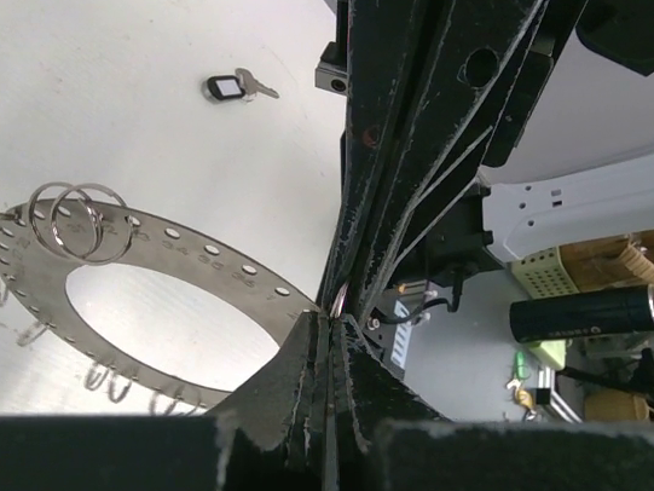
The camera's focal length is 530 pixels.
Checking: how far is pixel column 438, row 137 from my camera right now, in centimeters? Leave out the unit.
14.1
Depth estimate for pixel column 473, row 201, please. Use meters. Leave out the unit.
0.491
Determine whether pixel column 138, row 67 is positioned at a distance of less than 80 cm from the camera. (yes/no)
yes
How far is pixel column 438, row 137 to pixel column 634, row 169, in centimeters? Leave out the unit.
35.4
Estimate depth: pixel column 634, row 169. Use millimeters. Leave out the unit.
417
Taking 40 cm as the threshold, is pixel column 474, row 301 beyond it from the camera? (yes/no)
yes
